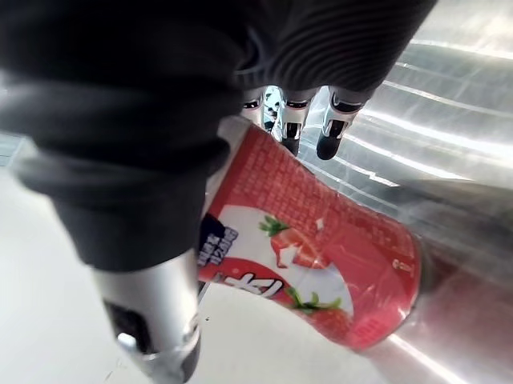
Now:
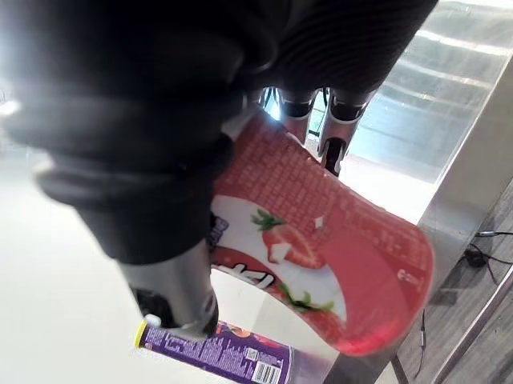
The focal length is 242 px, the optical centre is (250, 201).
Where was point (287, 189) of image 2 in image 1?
moved
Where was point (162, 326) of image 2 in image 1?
on the gripper
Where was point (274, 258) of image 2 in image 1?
moved
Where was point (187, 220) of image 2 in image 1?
on the gripper
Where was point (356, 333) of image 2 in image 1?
moved
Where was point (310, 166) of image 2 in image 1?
moved
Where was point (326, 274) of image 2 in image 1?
moved
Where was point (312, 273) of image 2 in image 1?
moved
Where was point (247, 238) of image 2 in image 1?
moved
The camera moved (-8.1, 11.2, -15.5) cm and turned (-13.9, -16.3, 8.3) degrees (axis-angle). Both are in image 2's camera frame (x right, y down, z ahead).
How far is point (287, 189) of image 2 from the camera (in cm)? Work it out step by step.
Match in image 1: it moved, so can't triangulate
Depth ≈ 9.0 cm
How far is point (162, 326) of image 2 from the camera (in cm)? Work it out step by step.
Match in image 1: it moves with the camera, so can't triangulate
Depth ≈ 7.9 cm
